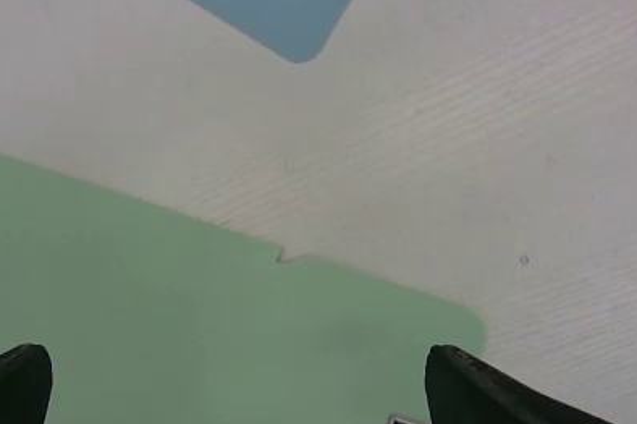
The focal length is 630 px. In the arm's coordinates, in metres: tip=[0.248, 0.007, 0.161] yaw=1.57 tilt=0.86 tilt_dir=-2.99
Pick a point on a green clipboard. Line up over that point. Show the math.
Green clipboard: at (160, 298)
Where the gripper would land: (308, 310)
Offset right in the picture ~ -0.076 m
Offset up in the picture ~ 0.006 m
Picture right, in the arm's axes = (cos(yaw), sin(yaw)) = (cos(1.57), sin(1.57)) = (0.001, 1.000)
Picture up, in the arm's axes = (-sin(yaw), cos(yaw)) = (-1.000, 0.001)
Move = offset right * picture right + offset up * picture up = -0.076 * (0.001, 1.000) + 0.006 * (-1.000, 0.001) = (-0.006, -0.076) m
Goal = tip + move = (0.248, 0.007) + (-0.006, -0.076) = (0.242, -0.069) m
Distance to move = sqrt((-0.006)**2 + (-0.076)**2) = 0.076 m
Lined up before the move (within 0.02 m)? 0.076 >= 0.02, so no
